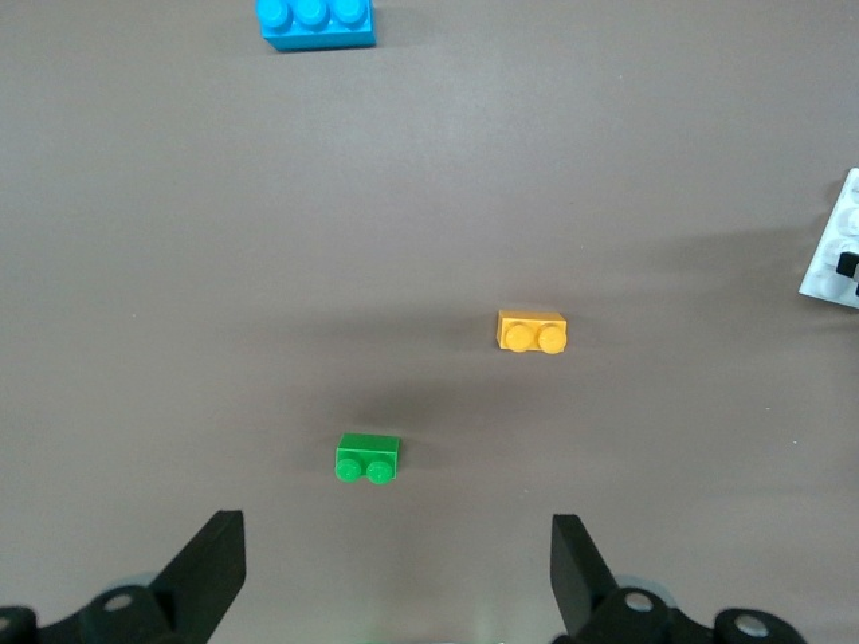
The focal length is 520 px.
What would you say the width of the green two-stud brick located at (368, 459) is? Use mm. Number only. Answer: 64
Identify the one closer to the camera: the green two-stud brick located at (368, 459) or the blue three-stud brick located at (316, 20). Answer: blue three-stud brick
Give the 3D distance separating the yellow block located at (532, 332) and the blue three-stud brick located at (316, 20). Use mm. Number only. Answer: 327
